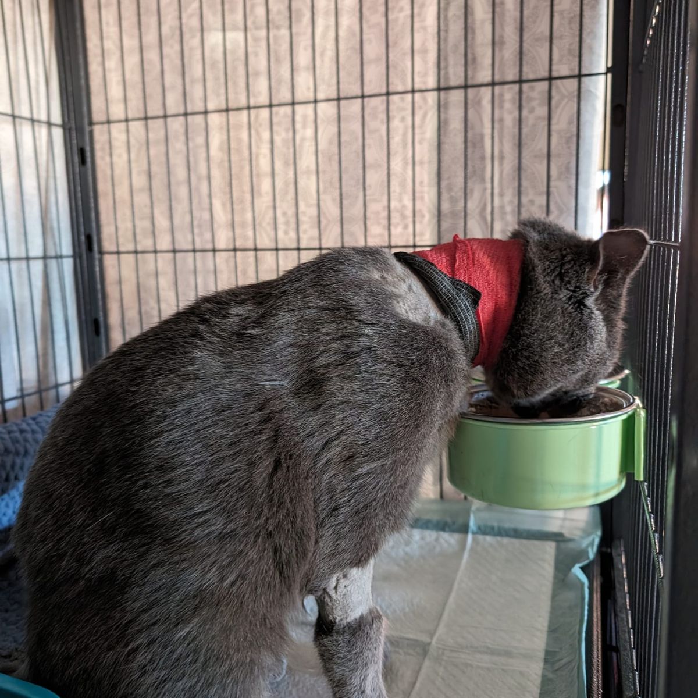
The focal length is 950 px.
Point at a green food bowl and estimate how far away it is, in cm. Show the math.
Location: (547, 451)
Opposite edges: (448, 461), (643, 443)
Span in pixels = √((643 − 448)² + (461 − 443)²) = 196 px
Actual span ≈ 13.6 cm
Depth = focal length × actual span ÷ span in pixels = 950 × 13.6 ÷ 196 = 65.9 cm
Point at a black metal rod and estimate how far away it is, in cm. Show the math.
Location: (372, 96)
Opposite edges: (93, 124), (606, 72)
Span in pixels = √((606 − 93)² + (124 − 72)²) = 516 px
Actual span ≈ 51.1 cm
Depth = focal length × actual span ÷ span in pixels = 950 × 51.1 ÷ 516 = 94.1 cm
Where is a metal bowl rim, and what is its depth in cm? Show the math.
Location: (566, 420)
Opposite edges: (460, 416), (638, 406)
Span in pixels = √((638 − 460)² + (416 − 406)²) = 178 px
Actual span ≈ 12.6 cm
Depth = focal length × actual span ÷ span in pixels = 950 × 12.6 ÷ 178 = 67.2 cm
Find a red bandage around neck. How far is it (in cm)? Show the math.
Location: (487, 280)
Opposite edges: (470, 239), (495, 360)
Span in pixels = √((495 − 470)² + (360 − 239)²) = 124 px
Actual span ≈ 8.8 cm
Depth = focal length × actual span ÷ span in pixels = 950 × 8.8 ÷ 124 = 67.4 cm
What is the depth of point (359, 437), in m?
0.599
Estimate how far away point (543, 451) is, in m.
0.654
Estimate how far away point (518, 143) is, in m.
0.904
